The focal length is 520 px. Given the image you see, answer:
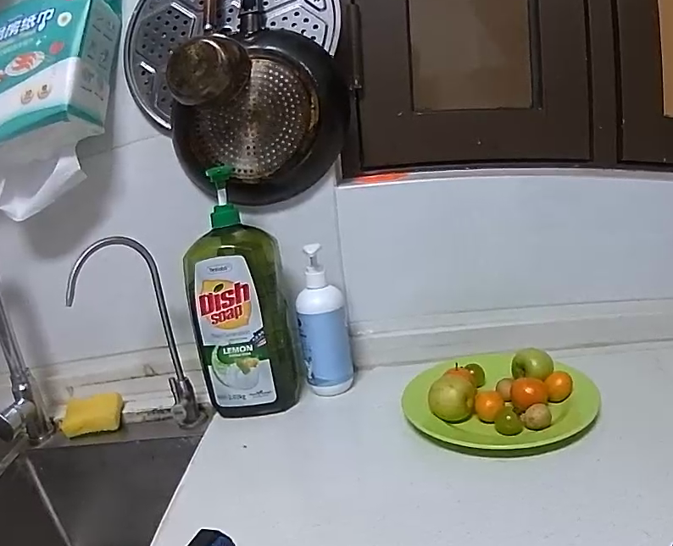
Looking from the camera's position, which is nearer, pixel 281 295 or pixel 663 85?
pixel 281 295

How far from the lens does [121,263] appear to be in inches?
28.43

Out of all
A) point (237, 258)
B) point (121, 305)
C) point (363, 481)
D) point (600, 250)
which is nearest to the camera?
point (363, 481)

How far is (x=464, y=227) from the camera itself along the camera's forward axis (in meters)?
0.677

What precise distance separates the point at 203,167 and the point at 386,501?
453 millimetres

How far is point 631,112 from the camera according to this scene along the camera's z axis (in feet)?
2.224

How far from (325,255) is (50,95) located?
0.430 meters

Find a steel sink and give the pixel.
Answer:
(10, 522)

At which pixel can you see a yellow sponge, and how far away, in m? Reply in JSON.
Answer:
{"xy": [92, 412], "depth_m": 0.675}

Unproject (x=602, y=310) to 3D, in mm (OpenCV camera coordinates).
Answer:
(379, 44, 679)

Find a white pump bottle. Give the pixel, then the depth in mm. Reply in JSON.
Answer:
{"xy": [324, 340], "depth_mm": 625}

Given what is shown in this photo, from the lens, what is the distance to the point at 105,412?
674 millimetres

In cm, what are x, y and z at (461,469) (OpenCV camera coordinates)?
(11.4, 18.2, 44.9)

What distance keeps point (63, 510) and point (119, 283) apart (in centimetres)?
36.1

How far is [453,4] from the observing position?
69.0cm

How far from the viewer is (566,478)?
405mm

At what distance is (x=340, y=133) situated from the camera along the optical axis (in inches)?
25.31

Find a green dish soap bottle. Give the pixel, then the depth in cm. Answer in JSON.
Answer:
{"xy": [242, 328], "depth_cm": 59.0}

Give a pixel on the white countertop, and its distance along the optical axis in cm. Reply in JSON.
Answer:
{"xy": [459, 531], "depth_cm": 36.7}

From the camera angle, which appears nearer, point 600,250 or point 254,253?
point 254,253

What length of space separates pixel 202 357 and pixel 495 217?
1.356 ft

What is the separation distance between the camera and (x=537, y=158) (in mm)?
712
